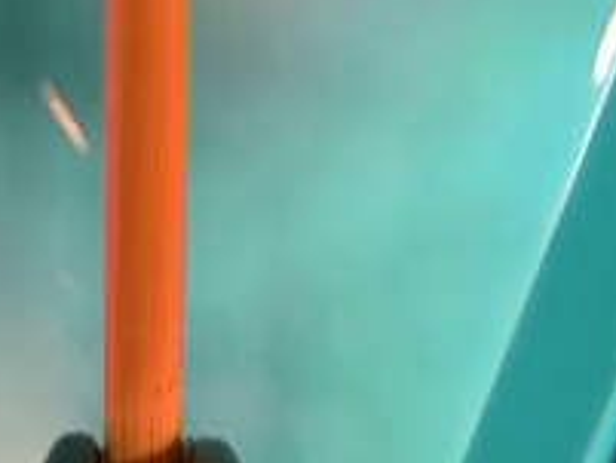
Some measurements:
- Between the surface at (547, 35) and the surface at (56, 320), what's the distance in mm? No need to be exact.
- Best guess: 95 mm.
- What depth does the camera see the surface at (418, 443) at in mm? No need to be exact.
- Somewhere near 186 mm.
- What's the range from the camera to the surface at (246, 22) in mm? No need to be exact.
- Looks like 161 mm.
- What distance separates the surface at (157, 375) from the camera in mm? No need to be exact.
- Its depth is about 91 mm.
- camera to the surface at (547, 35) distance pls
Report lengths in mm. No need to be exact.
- Maybe 173 mm.
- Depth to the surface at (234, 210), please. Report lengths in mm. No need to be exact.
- The camera is 167 mm from the surface at (234, 210).
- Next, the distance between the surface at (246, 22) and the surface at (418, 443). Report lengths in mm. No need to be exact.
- 80 mm or so.
